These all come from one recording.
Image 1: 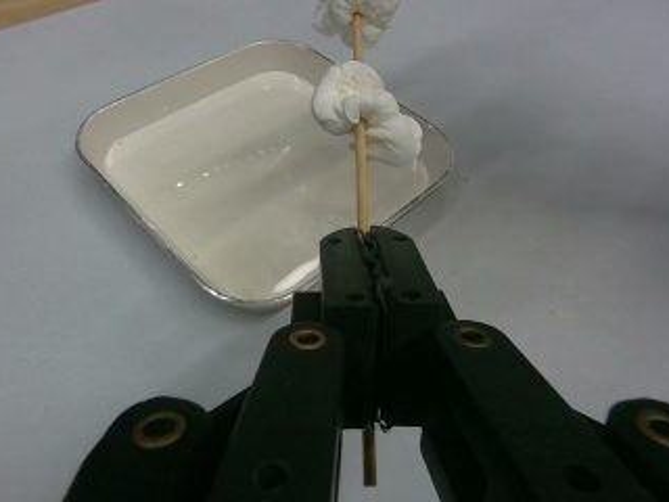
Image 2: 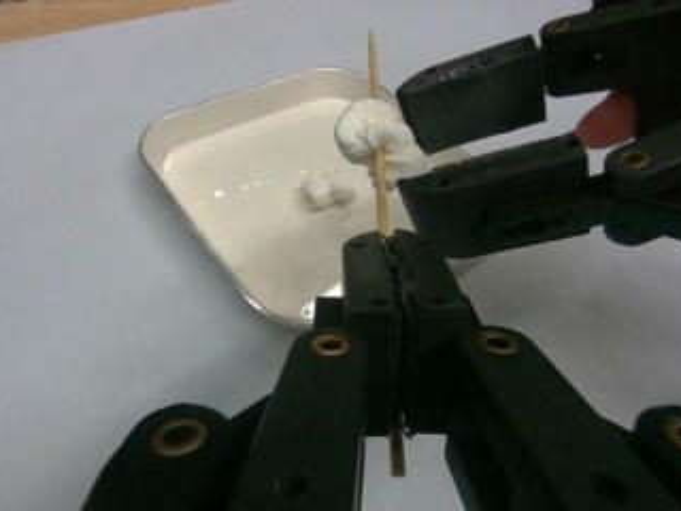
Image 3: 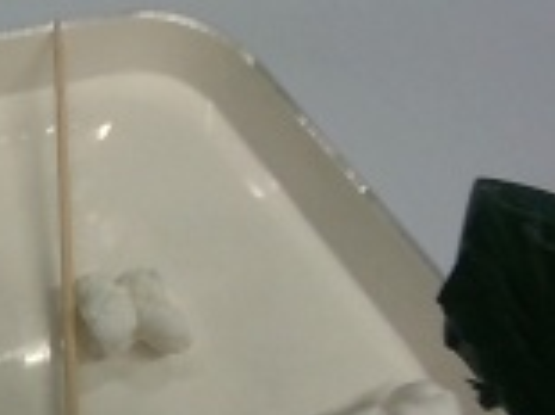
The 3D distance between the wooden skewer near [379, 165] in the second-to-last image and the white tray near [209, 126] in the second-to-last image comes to 183mm.
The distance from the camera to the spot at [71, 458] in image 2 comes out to 159mm.
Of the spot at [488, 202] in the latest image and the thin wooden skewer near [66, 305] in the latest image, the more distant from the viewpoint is the thin wooden skewer near [66, 305] in the latest image.
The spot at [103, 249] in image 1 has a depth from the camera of 204mm.
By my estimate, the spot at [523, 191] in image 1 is 252mm from the camera.
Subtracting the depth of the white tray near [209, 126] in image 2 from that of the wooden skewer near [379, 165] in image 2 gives -155mm.
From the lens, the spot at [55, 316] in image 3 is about 174mm away.
